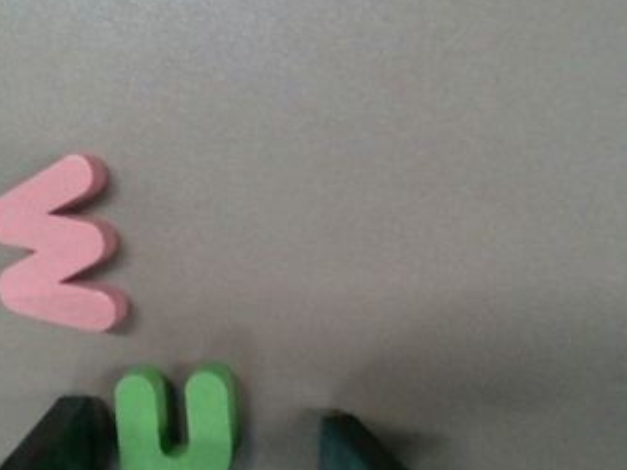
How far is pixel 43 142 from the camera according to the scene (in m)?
0.149

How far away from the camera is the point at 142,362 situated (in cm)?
15.3

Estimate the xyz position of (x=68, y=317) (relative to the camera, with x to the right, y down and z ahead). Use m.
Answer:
(-0.050, 0.017, 0.145)

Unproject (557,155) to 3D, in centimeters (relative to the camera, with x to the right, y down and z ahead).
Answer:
(4.7, -1.6, 14.4)

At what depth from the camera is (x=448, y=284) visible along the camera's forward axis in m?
0.148

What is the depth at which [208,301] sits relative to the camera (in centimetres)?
15.1

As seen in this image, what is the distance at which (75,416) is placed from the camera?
146 millimetres

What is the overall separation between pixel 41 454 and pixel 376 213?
0.255ft

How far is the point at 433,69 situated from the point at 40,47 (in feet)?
0.269

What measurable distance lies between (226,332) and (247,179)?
0.105 feet

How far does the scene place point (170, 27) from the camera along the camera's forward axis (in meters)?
0.145

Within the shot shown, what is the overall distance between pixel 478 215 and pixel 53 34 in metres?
0.095

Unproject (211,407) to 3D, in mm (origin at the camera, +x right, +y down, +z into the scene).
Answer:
(-20, 34, 145)

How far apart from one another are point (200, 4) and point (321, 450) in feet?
0.308

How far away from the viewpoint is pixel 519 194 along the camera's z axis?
14.5 cm

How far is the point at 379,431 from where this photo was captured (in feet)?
0.499

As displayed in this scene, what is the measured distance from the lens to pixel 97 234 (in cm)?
14.2
